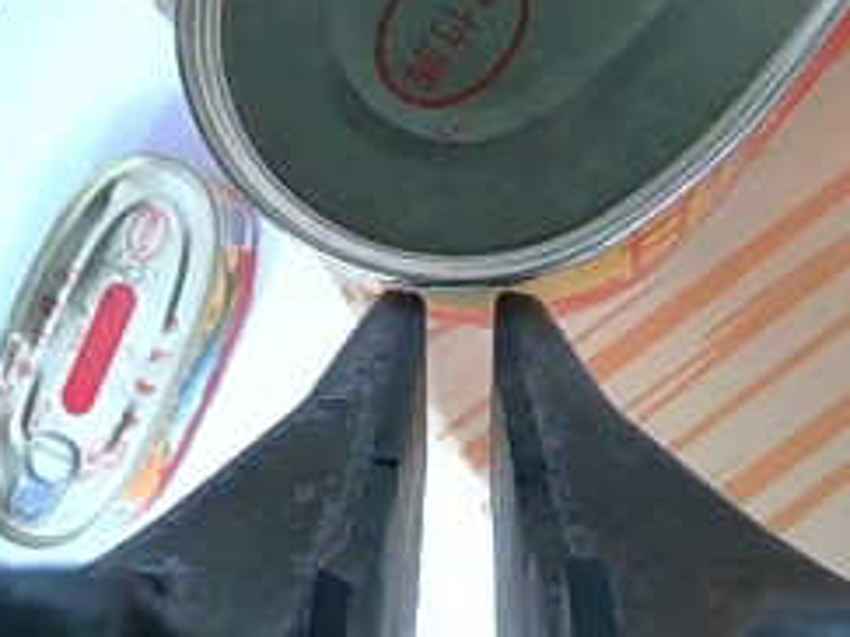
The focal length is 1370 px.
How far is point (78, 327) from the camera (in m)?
0.50
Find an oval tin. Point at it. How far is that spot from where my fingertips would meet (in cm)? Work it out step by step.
Where the fingertips would meet: at (452, 315), depth: about 14.9 cm
Oval tin: at (145, 274), depth: about 49.6 cm
Ahead = object depth - fingertip depth = 49.6 - 14.9 = 34.7 cm
Right of the fingertips: about -11.6 cm
Down from the fingertips: about 2.5 cm
Straight-line distance = sqrt(ahead^2 + right^2 + down^2) = sqrt(34.7^2 + (-11.6)^2 + 2.5^2) = 36.7 cm
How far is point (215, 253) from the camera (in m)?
0.50
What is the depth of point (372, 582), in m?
0.08
